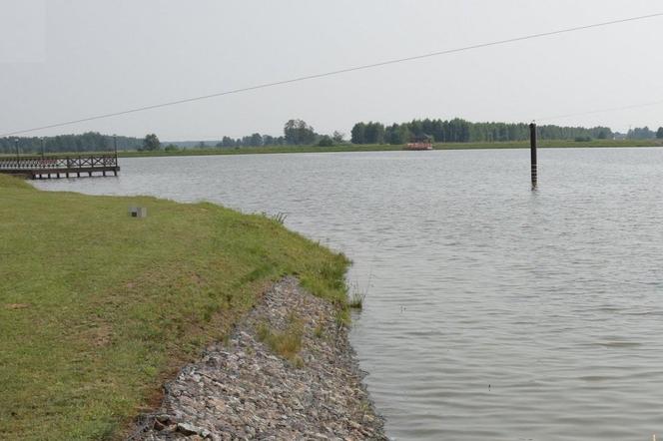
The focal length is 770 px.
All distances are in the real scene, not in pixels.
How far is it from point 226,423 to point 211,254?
10.8m

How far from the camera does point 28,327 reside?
41.1 feet

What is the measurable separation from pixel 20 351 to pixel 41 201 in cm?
2183

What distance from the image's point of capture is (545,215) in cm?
4700

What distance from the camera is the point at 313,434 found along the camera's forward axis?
34.9 feet

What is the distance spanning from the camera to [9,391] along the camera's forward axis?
9.89 m

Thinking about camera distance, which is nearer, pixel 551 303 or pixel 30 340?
pixel 30 340

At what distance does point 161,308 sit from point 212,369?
2827 mm

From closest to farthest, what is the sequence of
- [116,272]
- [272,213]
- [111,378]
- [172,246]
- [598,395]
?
[111,378]
[598,395]
[116,272]
[172,246]
[272,213]

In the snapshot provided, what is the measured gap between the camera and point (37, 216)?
25734mm

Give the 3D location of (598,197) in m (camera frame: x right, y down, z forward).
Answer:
(20.87, -1.83, 59.91)

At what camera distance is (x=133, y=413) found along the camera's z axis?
9.59 meters

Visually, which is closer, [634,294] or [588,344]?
[588,344]

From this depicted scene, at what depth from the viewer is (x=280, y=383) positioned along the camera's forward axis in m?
12.5

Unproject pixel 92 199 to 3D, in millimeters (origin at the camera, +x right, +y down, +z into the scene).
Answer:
(-10878, -977, 34875)

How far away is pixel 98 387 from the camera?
401 inches

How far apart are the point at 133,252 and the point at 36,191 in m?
23.8

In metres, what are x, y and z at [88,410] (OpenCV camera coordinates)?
(-2.96, 2.31, 9.33)

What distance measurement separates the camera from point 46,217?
2555 cm

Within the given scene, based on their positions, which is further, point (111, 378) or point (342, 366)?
point (342, 366)

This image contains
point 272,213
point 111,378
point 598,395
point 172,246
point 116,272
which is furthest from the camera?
point 272,213

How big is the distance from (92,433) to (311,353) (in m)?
7.11

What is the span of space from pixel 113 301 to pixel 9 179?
4279cm
